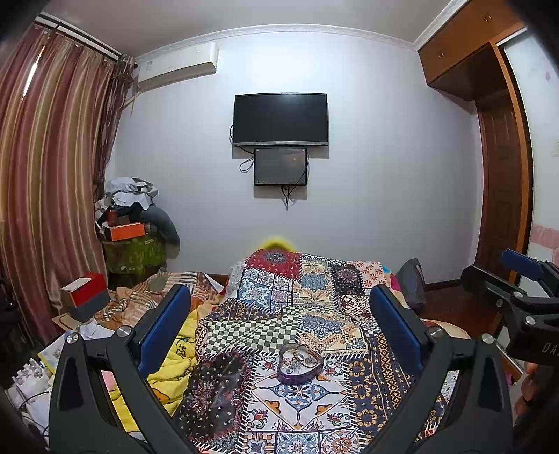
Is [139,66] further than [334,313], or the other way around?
[139,66]

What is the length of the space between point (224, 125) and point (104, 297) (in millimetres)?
1524

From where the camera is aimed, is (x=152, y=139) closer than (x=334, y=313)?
No

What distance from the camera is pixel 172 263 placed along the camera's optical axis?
1830 mm

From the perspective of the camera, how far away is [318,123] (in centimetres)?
149.5

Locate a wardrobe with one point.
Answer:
(465, 52)

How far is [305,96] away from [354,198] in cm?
90.5

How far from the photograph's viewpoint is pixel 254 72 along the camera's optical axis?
4.925 ft

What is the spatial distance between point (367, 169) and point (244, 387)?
1.662 meters

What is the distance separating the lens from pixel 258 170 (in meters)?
1.572

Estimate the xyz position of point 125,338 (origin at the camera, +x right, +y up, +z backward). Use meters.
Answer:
(-0.064, -0.047, -0.062)

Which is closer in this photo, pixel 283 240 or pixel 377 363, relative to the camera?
pixel 377 363

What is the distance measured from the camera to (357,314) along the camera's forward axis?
707 mm

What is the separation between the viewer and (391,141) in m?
1.533

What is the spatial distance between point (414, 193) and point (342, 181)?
2.242ft

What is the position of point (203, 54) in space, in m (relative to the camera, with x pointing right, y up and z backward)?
(-0.670, 1.482, -1.338)

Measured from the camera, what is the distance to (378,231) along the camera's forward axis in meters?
1.672

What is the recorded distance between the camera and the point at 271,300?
2.585 feet
